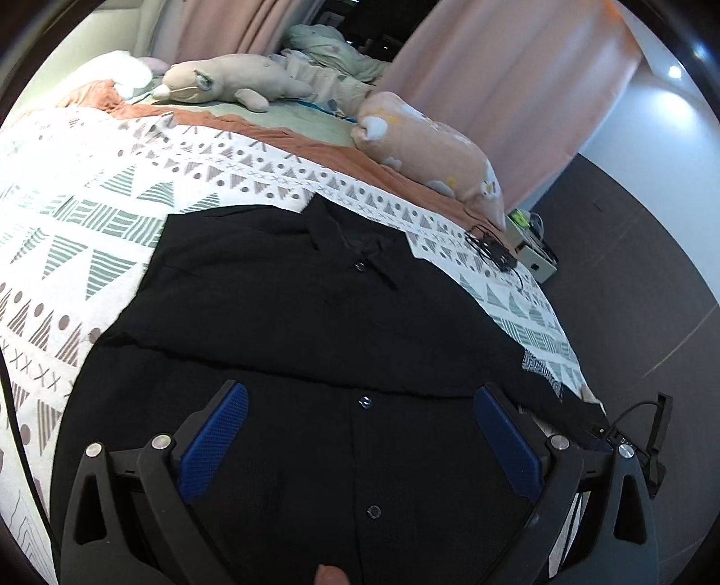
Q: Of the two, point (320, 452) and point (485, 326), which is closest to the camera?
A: point (320, 452)
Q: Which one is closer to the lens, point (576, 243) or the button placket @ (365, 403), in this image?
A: button placket @ (365, 403)
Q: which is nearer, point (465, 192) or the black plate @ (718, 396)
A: Can't see any black plate.
